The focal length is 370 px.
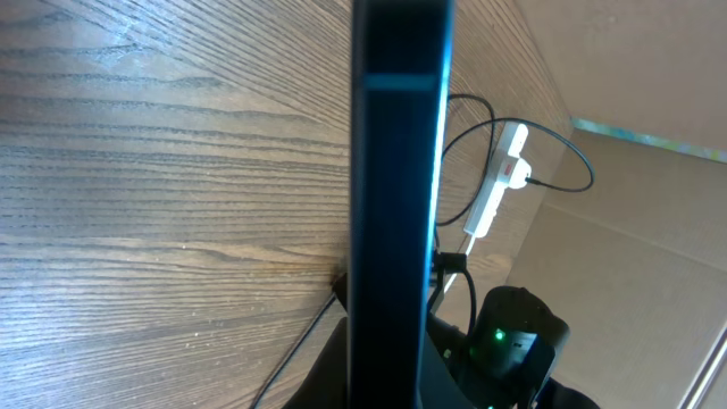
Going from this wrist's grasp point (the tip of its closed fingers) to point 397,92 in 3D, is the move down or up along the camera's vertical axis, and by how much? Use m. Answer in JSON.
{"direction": "up", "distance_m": 0.047}

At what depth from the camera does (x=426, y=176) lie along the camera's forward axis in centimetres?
4.8

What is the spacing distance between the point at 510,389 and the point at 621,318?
0.73 m

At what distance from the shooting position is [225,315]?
1.077ft

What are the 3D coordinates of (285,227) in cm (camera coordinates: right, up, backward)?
(-7.3, -2.1, -34.3)

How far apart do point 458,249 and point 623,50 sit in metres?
0.39

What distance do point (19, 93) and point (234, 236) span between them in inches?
6.34

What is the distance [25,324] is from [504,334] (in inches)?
12.90

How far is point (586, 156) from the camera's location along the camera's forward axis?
3.106 feet

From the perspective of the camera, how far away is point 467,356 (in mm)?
340

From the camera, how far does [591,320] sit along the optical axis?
0.90 metres

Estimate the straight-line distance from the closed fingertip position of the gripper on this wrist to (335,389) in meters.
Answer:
0.03

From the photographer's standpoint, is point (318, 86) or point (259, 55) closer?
point (259, 55)

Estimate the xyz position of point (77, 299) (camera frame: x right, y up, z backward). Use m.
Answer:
(-0.183, -0.060, -0.233)

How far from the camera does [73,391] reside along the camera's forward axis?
0.828 feet

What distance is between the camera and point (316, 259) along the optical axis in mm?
392

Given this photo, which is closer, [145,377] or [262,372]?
[145,377]

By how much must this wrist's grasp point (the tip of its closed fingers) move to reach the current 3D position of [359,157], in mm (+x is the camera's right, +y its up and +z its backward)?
(0, 40, 48)

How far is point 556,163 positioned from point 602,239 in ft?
0.72

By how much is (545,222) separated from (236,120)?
92.4 centimetres

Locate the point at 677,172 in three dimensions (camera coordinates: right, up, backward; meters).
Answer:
(0.719, 0.076, -0.837)

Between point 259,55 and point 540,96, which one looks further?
point 540,96

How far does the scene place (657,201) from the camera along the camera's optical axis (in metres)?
0.85

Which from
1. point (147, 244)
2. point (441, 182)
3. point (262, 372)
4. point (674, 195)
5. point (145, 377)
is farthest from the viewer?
point (674, 195)

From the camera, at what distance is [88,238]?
22.5cm

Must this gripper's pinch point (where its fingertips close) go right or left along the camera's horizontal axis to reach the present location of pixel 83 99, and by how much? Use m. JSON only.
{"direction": "left", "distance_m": 0.152}

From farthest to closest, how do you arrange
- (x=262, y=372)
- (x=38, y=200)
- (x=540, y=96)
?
1. (x=540, y=96)
2. (x=262, y=372)
3. (x=38, y=200)
